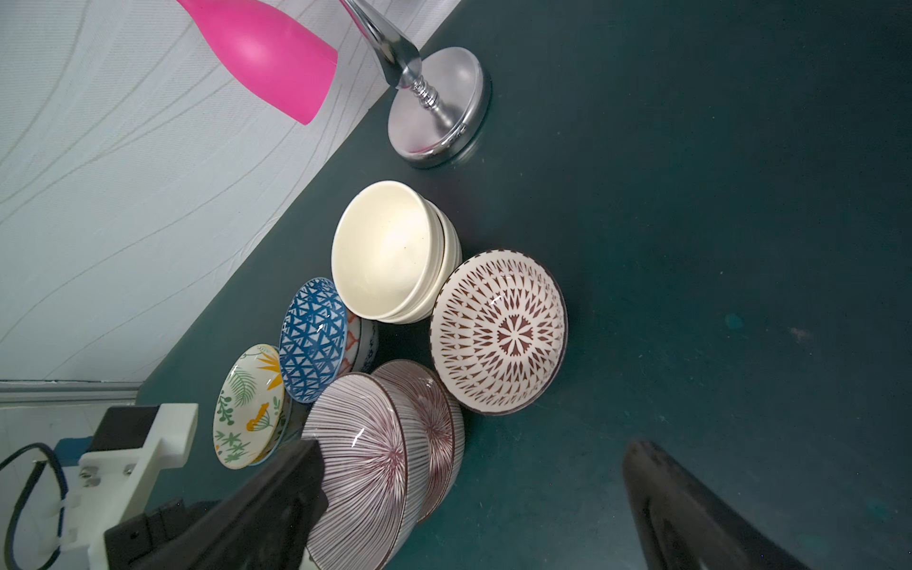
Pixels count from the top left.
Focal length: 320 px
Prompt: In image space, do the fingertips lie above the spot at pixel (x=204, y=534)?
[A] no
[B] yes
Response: B

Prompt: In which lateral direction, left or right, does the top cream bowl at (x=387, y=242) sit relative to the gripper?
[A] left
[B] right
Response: A

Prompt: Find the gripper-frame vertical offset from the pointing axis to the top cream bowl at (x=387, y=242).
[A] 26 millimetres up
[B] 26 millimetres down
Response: B

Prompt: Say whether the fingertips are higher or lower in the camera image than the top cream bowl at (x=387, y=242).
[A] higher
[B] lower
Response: B

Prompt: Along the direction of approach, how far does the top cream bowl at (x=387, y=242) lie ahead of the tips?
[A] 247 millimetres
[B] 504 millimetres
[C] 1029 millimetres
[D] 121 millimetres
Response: A

